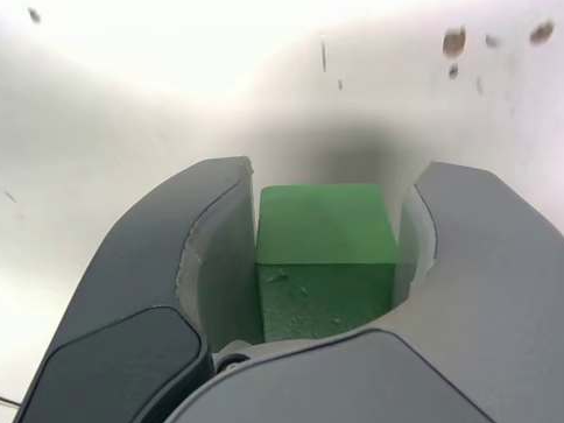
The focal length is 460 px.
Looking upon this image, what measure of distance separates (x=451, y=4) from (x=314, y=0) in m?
0.07

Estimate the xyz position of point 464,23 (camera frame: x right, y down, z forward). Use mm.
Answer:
(88, -91, 224)

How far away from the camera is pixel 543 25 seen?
0.729 feet

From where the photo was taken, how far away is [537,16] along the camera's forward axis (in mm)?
220

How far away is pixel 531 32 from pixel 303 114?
117mm

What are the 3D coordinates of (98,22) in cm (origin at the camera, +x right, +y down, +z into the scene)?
(-9.7, -10.0, 23.1)

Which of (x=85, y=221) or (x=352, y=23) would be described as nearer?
(x=352, y=23)

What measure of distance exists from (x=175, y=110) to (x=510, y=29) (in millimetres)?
177

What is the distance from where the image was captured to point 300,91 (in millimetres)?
247

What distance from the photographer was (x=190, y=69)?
0.24 meters

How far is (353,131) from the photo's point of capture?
0.847 ft

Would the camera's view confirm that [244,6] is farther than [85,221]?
No

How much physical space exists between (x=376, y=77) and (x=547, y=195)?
0.12m

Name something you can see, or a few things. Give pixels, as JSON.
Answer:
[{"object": "green cube", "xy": [325, 260]}]

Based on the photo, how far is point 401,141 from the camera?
10.25 inches

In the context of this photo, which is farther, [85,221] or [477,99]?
[85,221]

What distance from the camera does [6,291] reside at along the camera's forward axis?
0.35 metres

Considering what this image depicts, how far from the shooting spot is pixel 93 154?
10.86 inches
